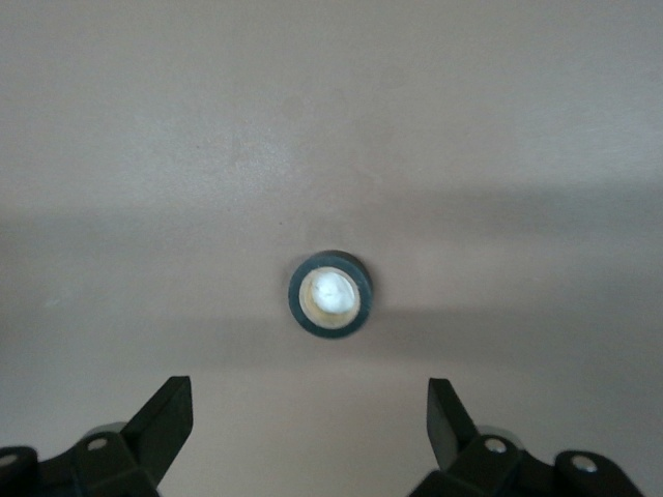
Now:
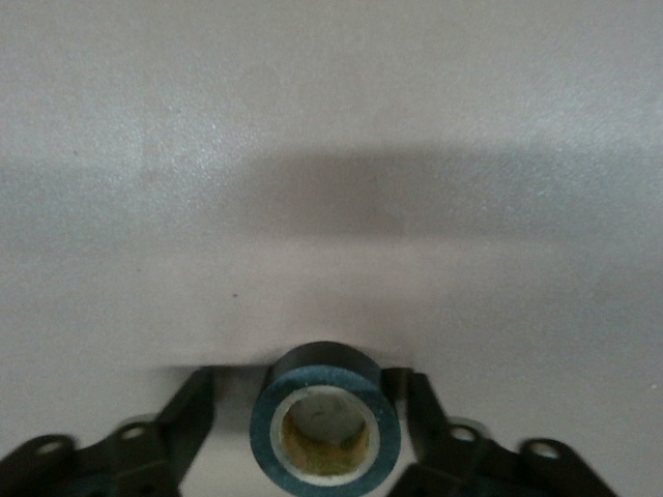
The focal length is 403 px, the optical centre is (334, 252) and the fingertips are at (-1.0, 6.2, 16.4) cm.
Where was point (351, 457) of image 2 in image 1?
[345, 316]
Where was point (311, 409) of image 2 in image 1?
[325, 291]
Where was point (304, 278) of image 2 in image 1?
[320, 213]
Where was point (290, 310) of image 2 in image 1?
[314, 231]
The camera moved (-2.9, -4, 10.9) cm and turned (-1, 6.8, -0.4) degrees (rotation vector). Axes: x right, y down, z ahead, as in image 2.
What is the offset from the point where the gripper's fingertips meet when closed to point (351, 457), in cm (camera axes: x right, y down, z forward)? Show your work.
Same point in image 1: (345, 316)
Lens distortion: small
Corrected for the turn = (345, 316) rotated by (1, -6.8, 0.4) degrees = (297, 309)
Parallax in y = 309 − 457 = -148 px
Pixels from centre = 309 − 252 = 57 px
Depth = (focal length × move down − pixels from centre × move ahead) / parallax = (403 × (-4) − 57 × 10.9) / (-148) = (-1612 − 621.3) / (-148) = -2233.3 / (-148) = 15.1 cm
Right of the camera = (x − centre x) × depth / focal length = (351 − 334) × 15.1 / 403 = 0.6 cm
Down from the camera = (y − centre y) × depth / focal length = (457 − 252) × 15.1 / 403 = 7.7 cm
From the fingertips = (right, down, depth) − fingertips = (0.6, 7.7, 15.1) − (-1.0, 6.2, 16.4) = (1.6, 1.5, -1.3) cm
If I closed now, would that point be between the fingertips? maybe
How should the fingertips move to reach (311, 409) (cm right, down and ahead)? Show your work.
Same point in image 1: (325, 291)
Lens distortion: small
Corrected for the turn = (325, 291) rotated by (1, -6.8, 0.4) degrees = (277, 284)
Parallax in y = 284 − 409 = -125 px
Pixels from centre = 284 − 252 = 32 px
Depth = (focal length × move down − pixels from centre × move ahead) / parallax = (403 × (-4) − 32 × 10.9) / (-125) = (-1612 − 348.8) / (-125) = -1960.8 / (-125) = 15.7 cm
Right of the camera = (x − centre x) × depth / focal length = (311 − 334) × 15.7 / 403 = -0.9 cm
Down from the camera = (y − centre y) × depth / focal length = (409 − 252) × 15.7 / 403 = 6.1 cm
From the fingertips = (right, down, depth) − fingertips = (-0.9, 6.1, 15.7) − (-1.0, 6.2, 16.4) = (0.1, -0.1, -0.7) cm
If I closed now, would that point be between the fingertips? yes
